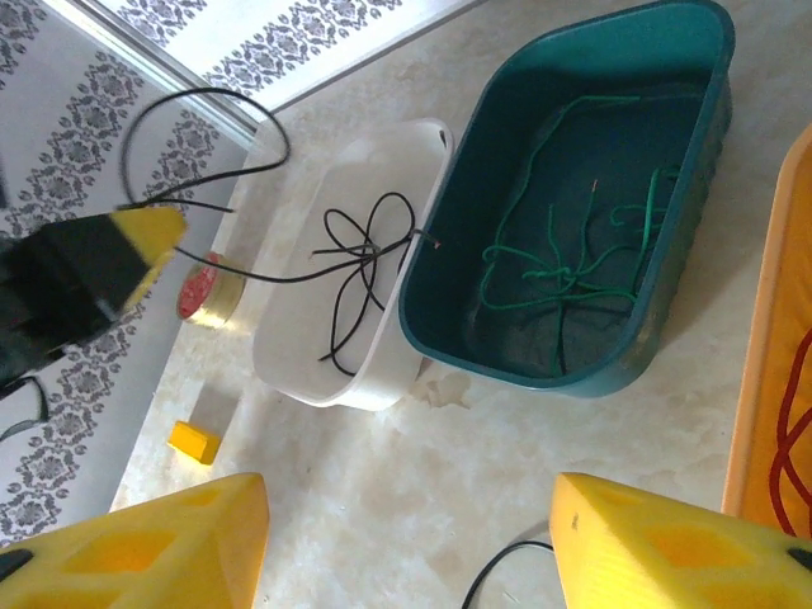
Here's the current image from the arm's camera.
Prompt: For this image, determine the depth of the orange bin located at x=768, y=434. Use cm. Roughly is fine. Leave out the unit.
Response: 20

Prompt: how much do we shift the wrist sideways to center the fingers on the teal bin located at x=565, y=218
Use cm. Roughly is fine.
Response: right: 11

Prompt: Could you tell me how far to the left or right the orange bin located at x=768, y=434 is from the fingers, in cm? Roughly is fine.
Response: right: 14

